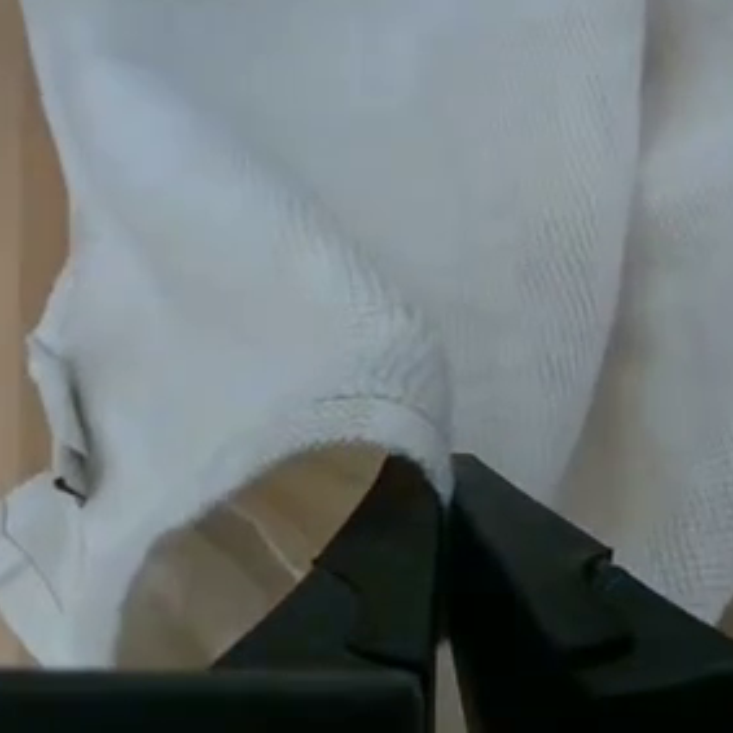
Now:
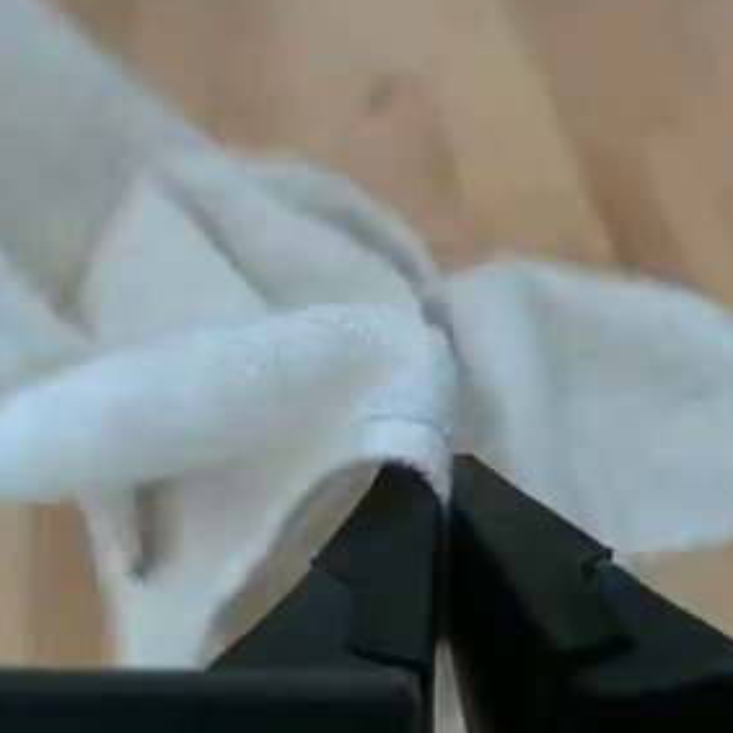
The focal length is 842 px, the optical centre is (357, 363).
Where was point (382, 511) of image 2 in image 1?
on the gripper
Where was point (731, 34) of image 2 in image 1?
out of view
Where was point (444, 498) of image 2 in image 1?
on the gripper
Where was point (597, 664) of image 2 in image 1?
on the gripper
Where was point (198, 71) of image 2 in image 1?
out of view
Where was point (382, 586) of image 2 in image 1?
on the gripper
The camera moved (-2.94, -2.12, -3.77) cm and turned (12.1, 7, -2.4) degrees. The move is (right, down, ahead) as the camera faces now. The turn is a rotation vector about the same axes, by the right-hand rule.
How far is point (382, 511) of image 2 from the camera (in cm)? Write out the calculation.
Same point in image 1: it moves with the camera, so can't triangulate
Estimated depth ≈ 8.7 cm
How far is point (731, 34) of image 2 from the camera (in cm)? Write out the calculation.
Same point in image 1: out of view, so can't triangulate
Estimated depth ≈ 37.9 cm
